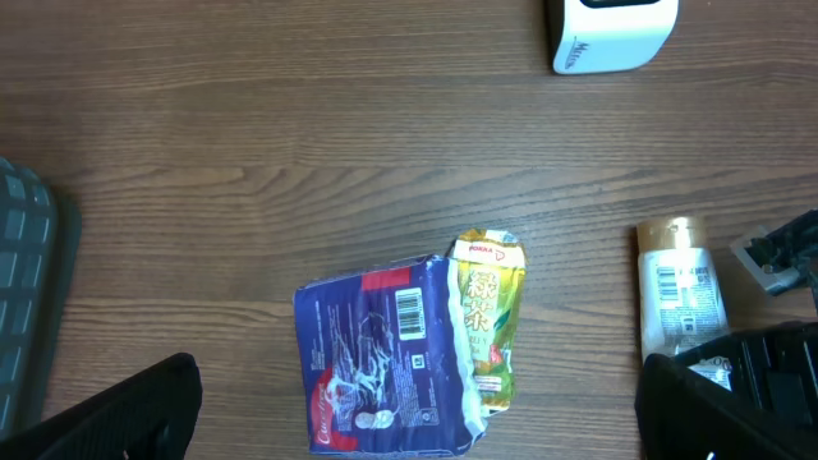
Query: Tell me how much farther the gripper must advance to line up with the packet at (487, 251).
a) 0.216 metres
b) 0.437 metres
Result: a
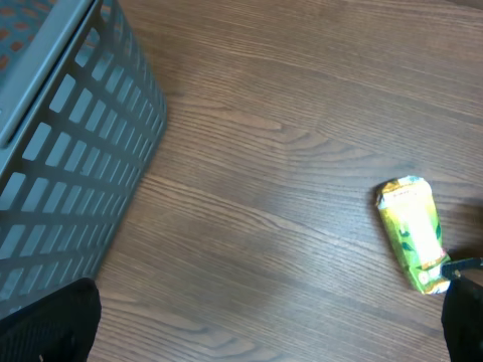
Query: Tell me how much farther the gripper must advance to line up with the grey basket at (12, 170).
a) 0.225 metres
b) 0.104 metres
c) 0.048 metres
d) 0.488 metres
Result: b
